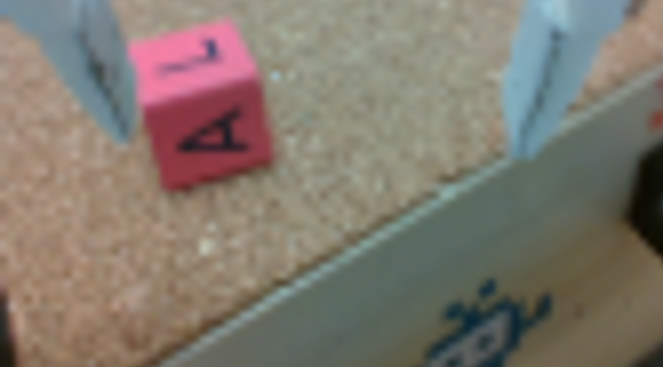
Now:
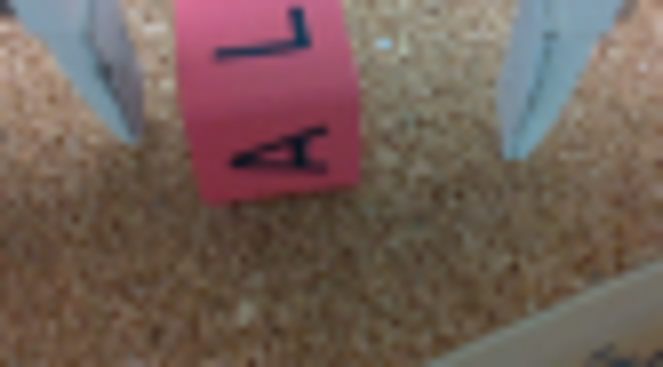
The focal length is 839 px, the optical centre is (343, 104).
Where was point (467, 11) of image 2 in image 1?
[333, 49]
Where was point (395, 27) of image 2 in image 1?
[284, 67]
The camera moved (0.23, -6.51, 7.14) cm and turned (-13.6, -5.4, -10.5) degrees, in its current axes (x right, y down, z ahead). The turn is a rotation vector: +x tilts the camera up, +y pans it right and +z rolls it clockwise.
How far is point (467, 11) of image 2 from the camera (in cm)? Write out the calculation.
Same point in image 1: (333, 49)
Lens distortion: small
Without the rotation = (333, 49) rotated by (13.6, 5.4, 10.5) degrees = (443, -151)
Parallax in y = -151 - 11 = -162 px
Pixels from centre = -151 - 104 = -255 px
Depth = (focal length * move down - pixels from centre * move ahead) / parallax = (839 * (-6.51) - (-255) * 7.14) / (-162) = (-5461.89 - (-1820.7)) / (-162) = -3641.19 / (-162) = 22.5 cm
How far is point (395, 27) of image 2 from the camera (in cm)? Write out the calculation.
Same point in image 1: (284, 67)
Lens distortion: small
Without the rotation = (284, 67) rotated by (13.6, 5.4, 10.5) degrees = (389, -141)
Parallax in y = -141 - 27 = -168 px
Pixels from centre = -141 - 104 = -245 px
Depth = (focal length * move down - pixels from centre * move ahead) / parallax = (839 * (-6.51) - (-245) * 7.14) / (-168) = (-5461.89 - (-1749.3)) / (-168) = -3712.59 / (-168) = 22.1 cm
